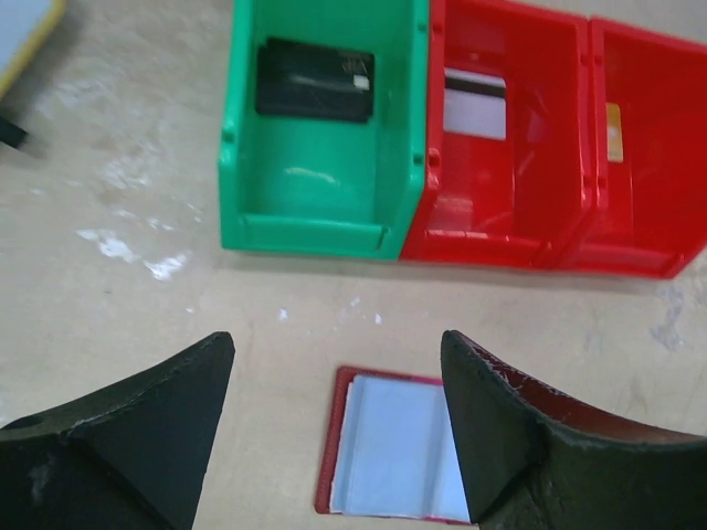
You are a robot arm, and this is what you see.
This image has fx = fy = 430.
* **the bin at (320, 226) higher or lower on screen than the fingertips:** higher
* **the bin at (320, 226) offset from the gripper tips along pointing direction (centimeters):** 12.7
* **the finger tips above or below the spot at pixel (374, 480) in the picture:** above
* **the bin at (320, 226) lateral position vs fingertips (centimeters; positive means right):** -1.6
